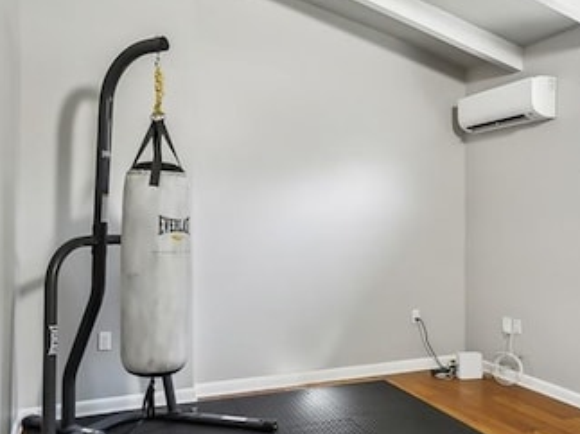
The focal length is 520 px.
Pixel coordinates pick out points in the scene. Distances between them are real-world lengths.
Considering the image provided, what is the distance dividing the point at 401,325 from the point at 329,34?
2.34 metres

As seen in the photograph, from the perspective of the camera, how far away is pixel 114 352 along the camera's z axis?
3.20 meters

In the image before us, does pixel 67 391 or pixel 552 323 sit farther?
pixel 552 323

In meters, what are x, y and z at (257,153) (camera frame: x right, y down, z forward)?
(-0.23, -0.45, 3.71)

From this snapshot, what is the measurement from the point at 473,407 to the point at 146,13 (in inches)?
129

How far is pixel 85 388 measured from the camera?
10.3 feet

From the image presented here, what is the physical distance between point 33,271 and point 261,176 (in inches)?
62.4

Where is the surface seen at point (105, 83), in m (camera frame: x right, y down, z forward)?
(-0.95, -0.69, 2.69)

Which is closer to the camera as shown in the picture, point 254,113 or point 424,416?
point 424,416

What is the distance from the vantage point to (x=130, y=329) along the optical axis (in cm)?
265

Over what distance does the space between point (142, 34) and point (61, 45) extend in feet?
1.58

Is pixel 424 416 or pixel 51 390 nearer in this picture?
pixel 51 390

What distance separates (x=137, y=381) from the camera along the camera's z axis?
325 cm

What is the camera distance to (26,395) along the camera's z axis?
9.82ft

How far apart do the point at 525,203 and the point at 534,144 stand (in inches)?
17.1

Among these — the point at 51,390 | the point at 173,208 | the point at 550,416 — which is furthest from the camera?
the point at 550,416

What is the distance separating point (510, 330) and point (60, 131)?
11.3ft

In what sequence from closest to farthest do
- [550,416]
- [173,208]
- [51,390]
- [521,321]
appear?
[51,390], [173,208], [550,416], [521,321]

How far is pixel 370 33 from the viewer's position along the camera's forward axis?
13.5 ft

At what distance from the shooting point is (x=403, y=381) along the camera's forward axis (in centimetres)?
393

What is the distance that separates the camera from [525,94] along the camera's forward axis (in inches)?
141

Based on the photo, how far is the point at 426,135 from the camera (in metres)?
4.30

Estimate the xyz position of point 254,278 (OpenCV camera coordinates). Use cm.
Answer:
(-25, 44, 367)
